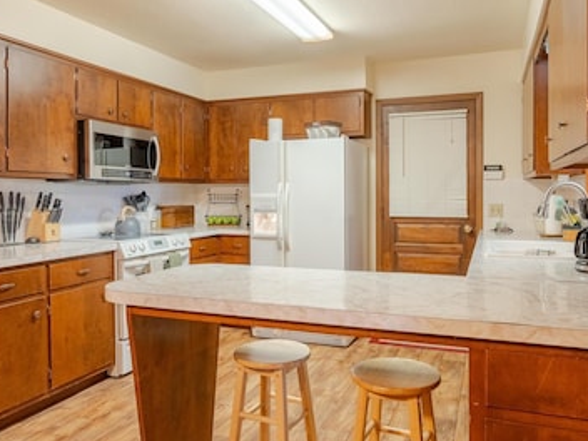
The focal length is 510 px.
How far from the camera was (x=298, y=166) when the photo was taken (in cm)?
423

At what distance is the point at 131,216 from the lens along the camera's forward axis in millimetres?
4072

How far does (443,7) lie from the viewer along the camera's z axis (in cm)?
341

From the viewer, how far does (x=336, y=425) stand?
2711 millimetres

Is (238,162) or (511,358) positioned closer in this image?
(511,358)

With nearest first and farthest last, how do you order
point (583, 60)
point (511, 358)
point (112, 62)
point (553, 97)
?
point (511, 358) < point (583, 60) < point (553, 97) < point (112, 62)

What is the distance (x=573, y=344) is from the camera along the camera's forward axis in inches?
46.1

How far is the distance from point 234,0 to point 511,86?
2.56m

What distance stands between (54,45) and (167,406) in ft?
8.60

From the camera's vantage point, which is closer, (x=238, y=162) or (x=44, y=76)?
(x=44, y=76)

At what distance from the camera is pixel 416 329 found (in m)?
1.31

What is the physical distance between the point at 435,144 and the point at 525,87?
0.97 metres

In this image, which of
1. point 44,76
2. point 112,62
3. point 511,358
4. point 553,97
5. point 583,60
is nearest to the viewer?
point 511,358

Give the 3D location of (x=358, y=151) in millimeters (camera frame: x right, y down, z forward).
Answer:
(574, -619, 4509)

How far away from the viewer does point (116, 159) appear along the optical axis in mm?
3709

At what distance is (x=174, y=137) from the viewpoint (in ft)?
15.0

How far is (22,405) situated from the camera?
2.77 m

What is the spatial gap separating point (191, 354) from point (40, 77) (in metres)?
2.24

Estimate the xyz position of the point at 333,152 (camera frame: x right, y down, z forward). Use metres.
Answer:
(0.32, -0.55, 4.13)

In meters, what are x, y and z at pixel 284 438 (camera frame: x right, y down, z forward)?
(-0.03, 0.77, 1.81)

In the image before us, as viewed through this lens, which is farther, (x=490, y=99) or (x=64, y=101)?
(x=490, y=99)

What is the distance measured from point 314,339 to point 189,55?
2.70 m
